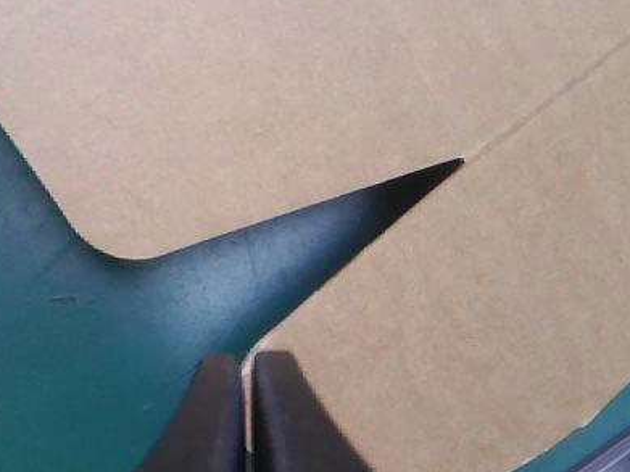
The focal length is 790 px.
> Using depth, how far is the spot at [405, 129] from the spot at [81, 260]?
~4.2 inches
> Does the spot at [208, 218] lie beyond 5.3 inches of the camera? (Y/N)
Y
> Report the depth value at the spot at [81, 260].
~9.3 inches
